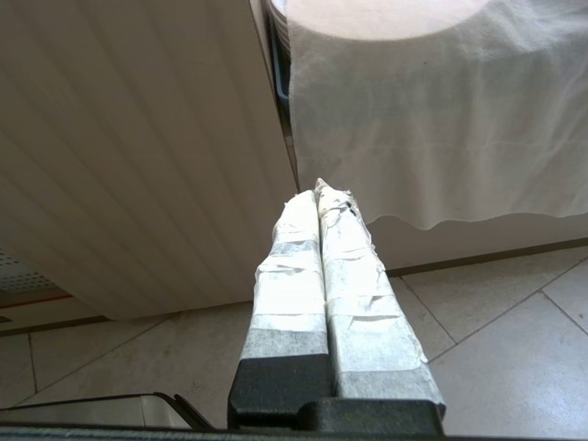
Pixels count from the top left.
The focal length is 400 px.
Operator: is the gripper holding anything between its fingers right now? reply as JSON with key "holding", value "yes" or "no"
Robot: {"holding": "no"}
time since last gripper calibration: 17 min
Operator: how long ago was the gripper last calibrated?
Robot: The gripper was last calibrated 17 minutes ago.
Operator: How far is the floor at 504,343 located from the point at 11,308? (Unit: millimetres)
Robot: 898
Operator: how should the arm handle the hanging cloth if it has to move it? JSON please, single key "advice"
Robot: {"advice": "pinch it gently near the loose bottom edge and lift slowly, so whatever is on top doesn't get dragged"}
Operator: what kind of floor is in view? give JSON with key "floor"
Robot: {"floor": "light-coloured tiles with visible joint lines"}
